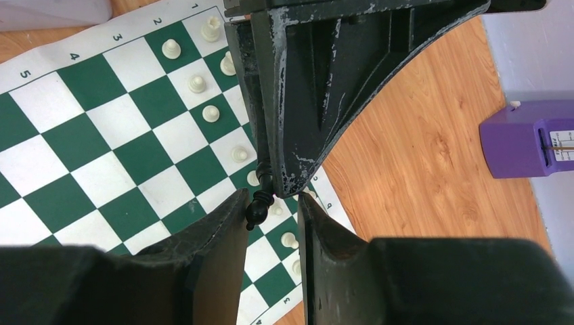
**Question:** From this vantage point, how far off is the spot at pixel x=264, y=298?
[1] 12.3 inches
[2] 2.0 inches
[3] 6.7 inches
[4] 3.7 inches
**Answer:** 1

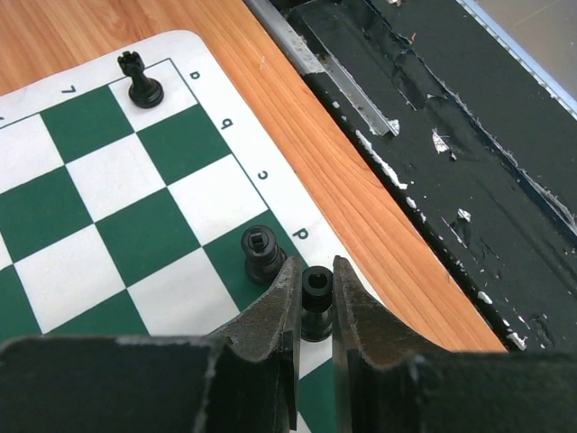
**Question:** From this vantage point, how far off is the spot at pixel x=417, y=70?
[1] 49.5 inches
[2] 28.0 inches
[3] 9.0 inches
[4] 15.8 inches
**Answer:** 3

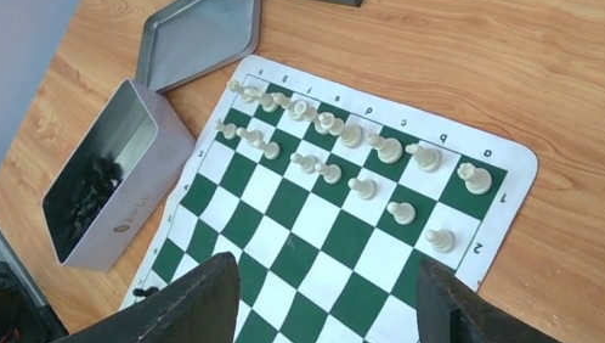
**Question:** From this vantage point, how far off is the spot at pixel x=604, y=80?
[1] 12.5 inches
[2] 38.0 inches
[3] 21.8 inches
[4] 66.3 inches
**Answer:** 1

